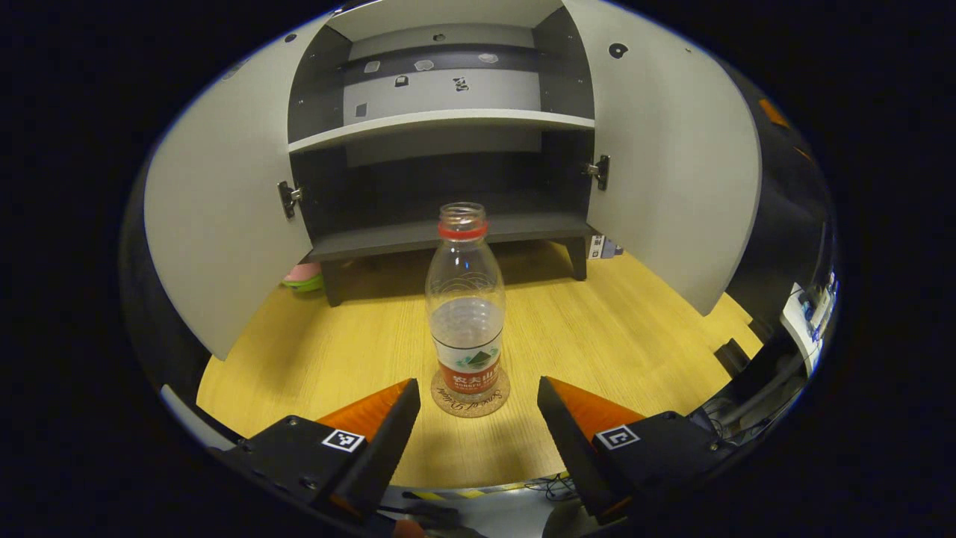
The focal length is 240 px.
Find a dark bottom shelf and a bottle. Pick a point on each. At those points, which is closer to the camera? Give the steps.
Dark bottom shelf: pixel (399, 235), depth ~ 35.4 cm
Bottle: pixel (464, 299), depth ~ 15.1 cm
Compare the depths: 15.1 < 35.4
Answer: bottle
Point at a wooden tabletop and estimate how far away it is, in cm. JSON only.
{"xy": [597, 336], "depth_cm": 31.3}
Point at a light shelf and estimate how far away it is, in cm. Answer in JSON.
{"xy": [441, 116], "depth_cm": 23.5}
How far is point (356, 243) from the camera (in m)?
0.34
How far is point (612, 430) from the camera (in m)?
0.07
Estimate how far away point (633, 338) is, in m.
0.30
